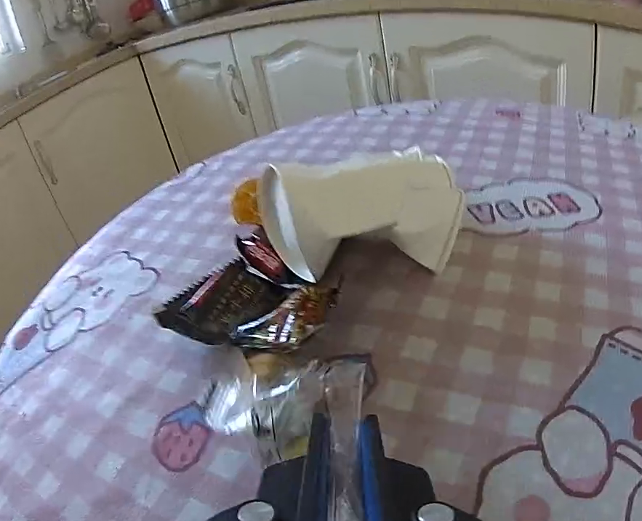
If I'm looking through this camera, how far away is the point at x=131, y=321 (m)? Return JSON.
Answer:
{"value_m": 0.228}
Which is the more distant of the point at x=567, y=88 and the point at x=432, y=171? Return JSON.
Answer:
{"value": "point at x=567, y=88"}
Compute the depth of the point at x=578, y=81 in camera coordinates. Use m. Return JSON.
Answer:
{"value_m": 0.640}
From the camera, how far is the point at x=152, y=129 (m)? Return JSON.
Answer:
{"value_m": 1.325}
